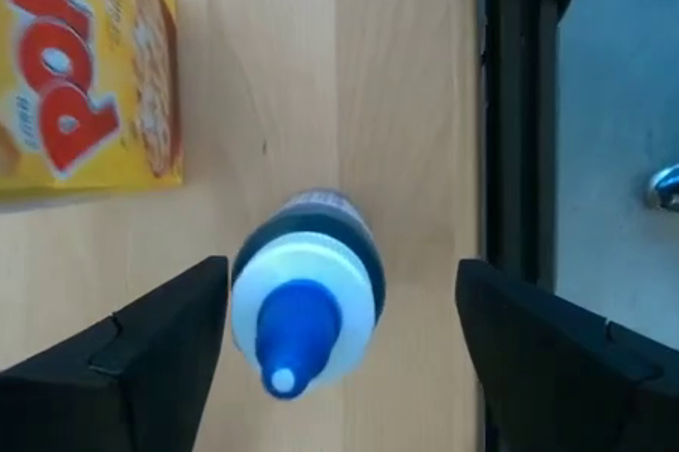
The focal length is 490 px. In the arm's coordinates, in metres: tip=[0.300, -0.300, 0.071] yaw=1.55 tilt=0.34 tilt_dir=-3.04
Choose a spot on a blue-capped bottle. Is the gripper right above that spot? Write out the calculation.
Blue-capped bottle: pixel (310, 274)
Spot straight below the gripper: (341, 278)
Gap right in the image ~ -0.006 m
Gap up in the image ~ 0.005 m
Image right, in the arm's axes = (cos(yaw), sin(yaw)) = (cos(1.55), sin(1.55)) = (0.021, 1.000)
Image up, in the arm's axes = (-sin(yaw), cos(yaw)) = (-1.000, 0.021)
Move = gap right * image right + gap up * image up = -0.006 * (0.021, 1.000) + 0.005 * (-1.000, 0.021) = (-0.005, -0.006) m
Goal = tip + move = (0.300, -0.300) + (-0.005, -0.006) = (0.295, -0.306) m
Distance to move = sqrt((-0.005)**2 + (-0.006)**2) = 0.008 m
Lined up (within 0.02 m)? 0.008 < 0.02, so yes
